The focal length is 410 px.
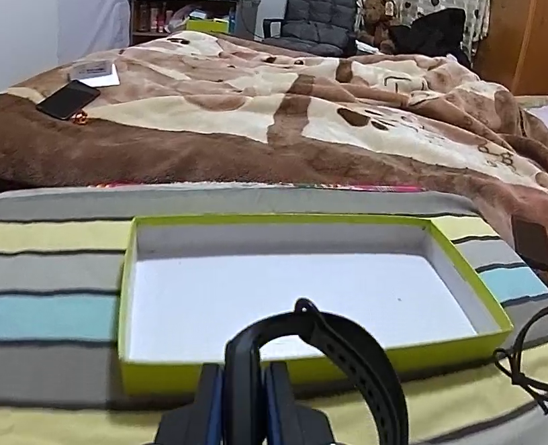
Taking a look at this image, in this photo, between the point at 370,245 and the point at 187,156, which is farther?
the point at 187,156

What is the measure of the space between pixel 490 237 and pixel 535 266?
21.7 centimetres

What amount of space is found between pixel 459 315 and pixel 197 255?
9.00 inches

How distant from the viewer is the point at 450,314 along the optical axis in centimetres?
32.2

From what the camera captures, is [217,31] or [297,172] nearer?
[297,172]

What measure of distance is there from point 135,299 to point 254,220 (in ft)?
0.391

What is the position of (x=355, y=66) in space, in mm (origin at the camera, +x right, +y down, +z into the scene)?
(281, -535, 1321)

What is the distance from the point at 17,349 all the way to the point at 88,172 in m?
0.424

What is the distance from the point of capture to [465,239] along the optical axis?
0.431 metres

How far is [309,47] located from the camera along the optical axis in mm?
2168

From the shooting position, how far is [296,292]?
317mm

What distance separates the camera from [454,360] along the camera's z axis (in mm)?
266

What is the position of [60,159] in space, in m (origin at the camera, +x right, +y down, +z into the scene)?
(-0.345, -0.111, 0.609)

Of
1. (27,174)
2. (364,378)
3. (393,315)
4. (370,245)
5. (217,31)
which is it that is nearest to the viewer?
(364,378)

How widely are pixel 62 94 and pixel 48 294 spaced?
67.0 cm

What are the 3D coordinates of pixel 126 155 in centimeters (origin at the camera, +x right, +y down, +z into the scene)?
(-23.2, -11.1, 62.5)

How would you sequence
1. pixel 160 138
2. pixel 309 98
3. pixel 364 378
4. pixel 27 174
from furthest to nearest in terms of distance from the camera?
pixel 309 98 > pixel 160 138 > pixel 27 174 > pixel 364 378

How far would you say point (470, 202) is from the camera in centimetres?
50.9

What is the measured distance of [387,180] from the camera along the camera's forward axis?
2.312 ft

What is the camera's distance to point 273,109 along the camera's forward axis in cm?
90.0

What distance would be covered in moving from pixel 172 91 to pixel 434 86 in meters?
0.886

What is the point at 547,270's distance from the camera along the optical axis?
0.563 metres
